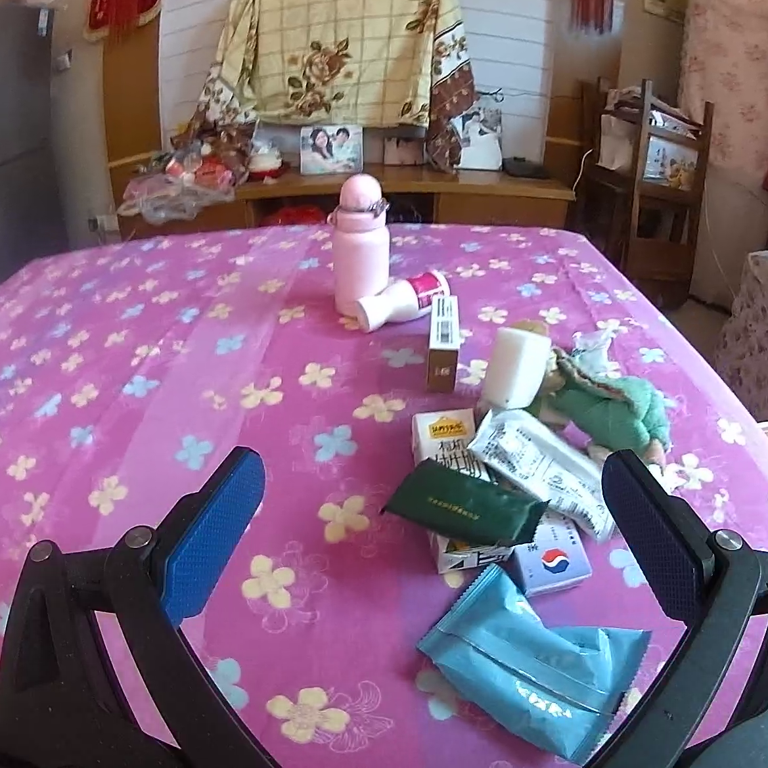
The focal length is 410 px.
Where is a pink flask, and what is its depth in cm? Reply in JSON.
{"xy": [361, 256], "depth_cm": 44.2}
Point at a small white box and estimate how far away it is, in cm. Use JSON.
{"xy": [554, 562], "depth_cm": 22.0}
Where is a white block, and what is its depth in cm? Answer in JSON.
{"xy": [518, 368], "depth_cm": 29.0}
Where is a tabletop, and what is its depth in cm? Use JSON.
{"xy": [111, 335], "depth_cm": 42.6}
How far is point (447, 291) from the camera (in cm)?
48.0
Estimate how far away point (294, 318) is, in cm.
47.8
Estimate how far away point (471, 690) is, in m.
0.15
